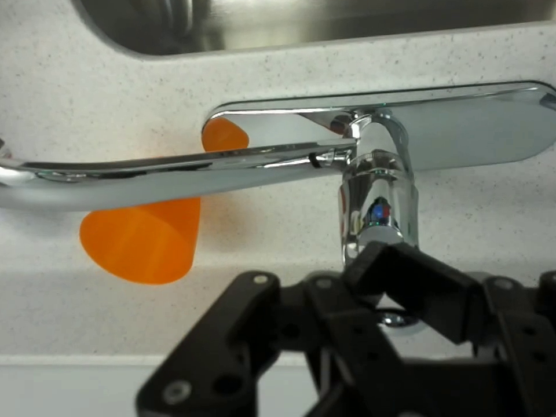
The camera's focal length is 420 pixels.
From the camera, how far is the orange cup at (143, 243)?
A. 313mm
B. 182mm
A
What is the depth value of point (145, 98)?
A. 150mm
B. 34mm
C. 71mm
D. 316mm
D
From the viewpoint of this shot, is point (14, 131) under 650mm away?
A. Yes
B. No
A
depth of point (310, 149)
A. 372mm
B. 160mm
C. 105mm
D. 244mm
D
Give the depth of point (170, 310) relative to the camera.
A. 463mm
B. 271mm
A
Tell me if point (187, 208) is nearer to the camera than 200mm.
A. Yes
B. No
B
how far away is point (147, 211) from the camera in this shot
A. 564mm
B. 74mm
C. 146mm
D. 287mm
D
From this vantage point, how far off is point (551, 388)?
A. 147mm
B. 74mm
B
